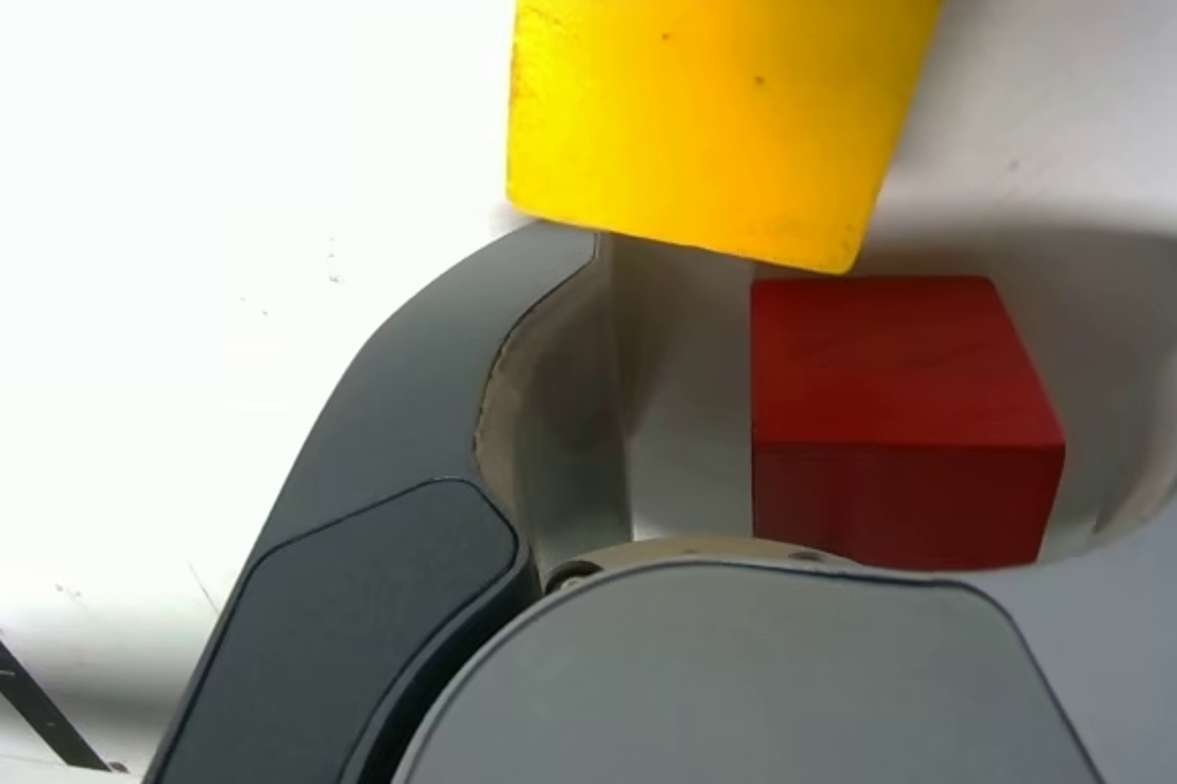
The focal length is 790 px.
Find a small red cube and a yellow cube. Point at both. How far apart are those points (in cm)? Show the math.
Small red cube: at (902, 416), depth: about 10.6 cm
Yellow cube: at (720, 35), depth: about 7.7 cm
Offset in the image plane: about 5.0 cm
Depth offset = 10.6 - 7.7 = 2.9 cm
Distance = sqrt(offset in the image plane^2 + depth offset^2) = sqrt(5.0^2 + 2.9^2) = 5.8 cm
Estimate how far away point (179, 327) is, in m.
0.17
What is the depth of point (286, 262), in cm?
15.2
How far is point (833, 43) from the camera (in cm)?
7.6
